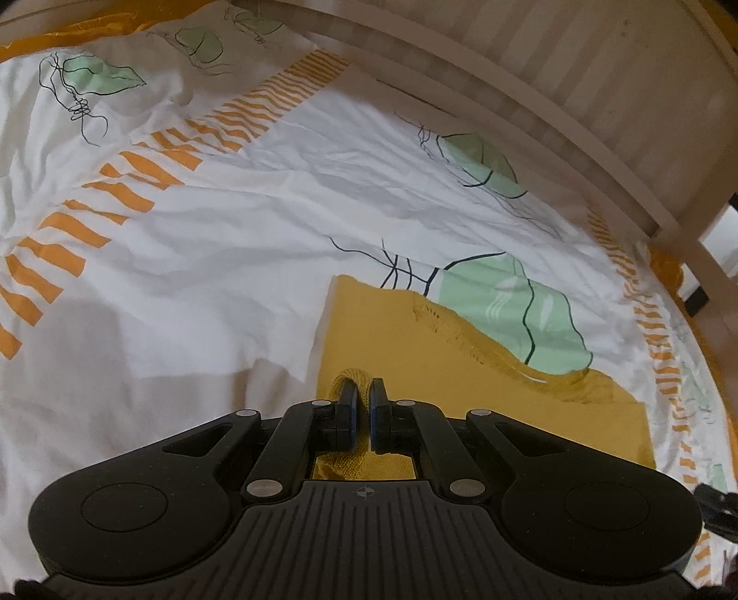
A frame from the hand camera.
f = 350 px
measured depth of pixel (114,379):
15.8 centimetres.
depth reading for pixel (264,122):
43.2 centimetres.
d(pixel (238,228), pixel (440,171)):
39.8 centimetres.
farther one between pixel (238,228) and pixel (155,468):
Pixel (238,228).
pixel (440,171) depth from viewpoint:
55.0 centimetres.
